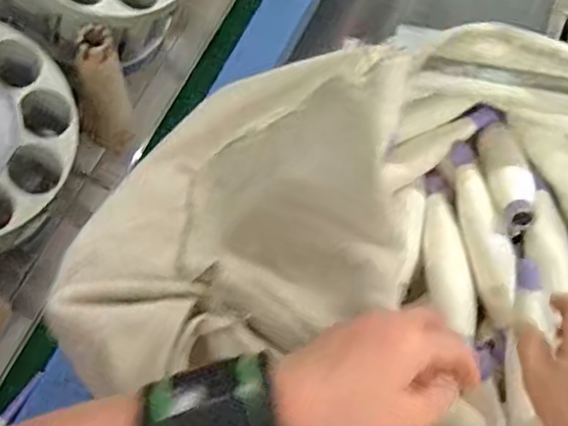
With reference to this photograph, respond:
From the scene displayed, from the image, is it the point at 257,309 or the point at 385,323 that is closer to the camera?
the point at 385,323

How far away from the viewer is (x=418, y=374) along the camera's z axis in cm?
32.1

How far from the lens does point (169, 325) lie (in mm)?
418

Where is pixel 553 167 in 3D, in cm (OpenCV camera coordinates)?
(25.6, -4.3, 59.9)

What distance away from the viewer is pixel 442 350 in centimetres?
33.0

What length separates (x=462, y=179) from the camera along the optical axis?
612 mm

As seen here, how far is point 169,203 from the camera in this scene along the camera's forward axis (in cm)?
51.8

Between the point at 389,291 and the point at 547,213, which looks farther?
the point at 547,213

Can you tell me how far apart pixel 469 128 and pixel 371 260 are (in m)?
0.282

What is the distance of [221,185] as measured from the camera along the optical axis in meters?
0.505

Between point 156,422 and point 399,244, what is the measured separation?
0.647 ft

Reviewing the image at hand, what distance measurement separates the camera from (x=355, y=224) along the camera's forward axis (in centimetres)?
40.4

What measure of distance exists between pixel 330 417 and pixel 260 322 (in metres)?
0.131

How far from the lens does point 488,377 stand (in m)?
0.517

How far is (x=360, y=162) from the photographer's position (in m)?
0.390

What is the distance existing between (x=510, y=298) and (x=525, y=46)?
0.221 metres

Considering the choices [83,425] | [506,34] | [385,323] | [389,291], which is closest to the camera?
[83,425]

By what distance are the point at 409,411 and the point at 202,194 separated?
0.276m

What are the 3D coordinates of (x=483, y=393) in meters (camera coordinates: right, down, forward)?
(0.165, 0.153, 0.514)

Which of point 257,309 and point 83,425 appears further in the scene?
point 257,309

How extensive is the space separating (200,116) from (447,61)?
0.231m

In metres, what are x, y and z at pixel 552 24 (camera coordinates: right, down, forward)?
(0.749, -0.537, 1.768)

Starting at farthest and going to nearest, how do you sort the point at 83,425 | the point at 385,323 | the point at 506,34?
1. the point at 506,34
2. the point at 385,323
3. the point at 83,425
